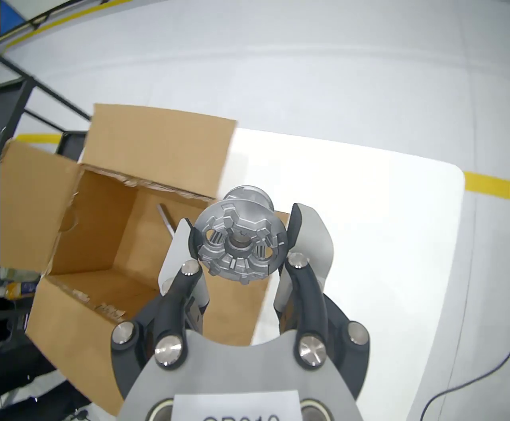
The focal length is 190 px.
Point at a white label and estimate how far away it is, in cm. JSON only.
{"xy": [240, 407], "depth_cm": 4.7}
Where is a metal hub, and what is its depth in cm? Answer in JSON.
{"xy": [241, 242], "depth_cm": 11.9}
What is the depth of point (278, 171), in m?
0.438
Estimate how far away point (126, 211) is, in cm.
47.8
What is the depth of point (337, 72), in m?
1.103
